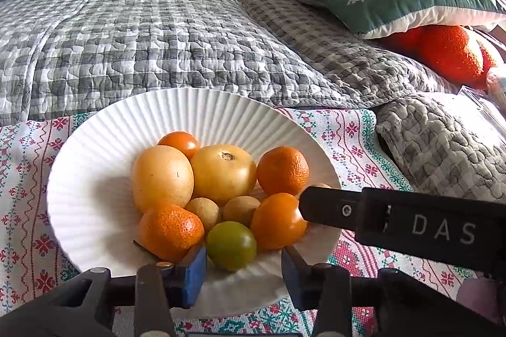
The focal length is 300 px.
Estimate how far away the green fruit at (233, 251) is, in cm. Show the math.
True size: about 2.8 cm
Edges: (221, 223), (240, 268)
Size in pixels = sqrt((240 - 221)^2 + (268 - 223)^2) = 49 px
Distance from the camera = focal length * true size / size in pixels = 300 * 2.8 / 49 = 17.1 cm
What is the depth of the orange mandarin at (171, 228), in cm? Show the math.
True size: about 3.3 cm
Edges: (148, 251), (189, 211)
Size in pixels = sqrt((189 - 148)^2 + (251 - 211)^2) = 57 px
Distance from the camera = focal length * true size / size in pixels = 300 * 3.3 / 57 = 17.4 cm
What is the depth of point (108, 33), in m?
0.307
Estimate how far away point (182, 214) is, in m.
0.165
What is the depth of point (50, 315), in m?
0.060
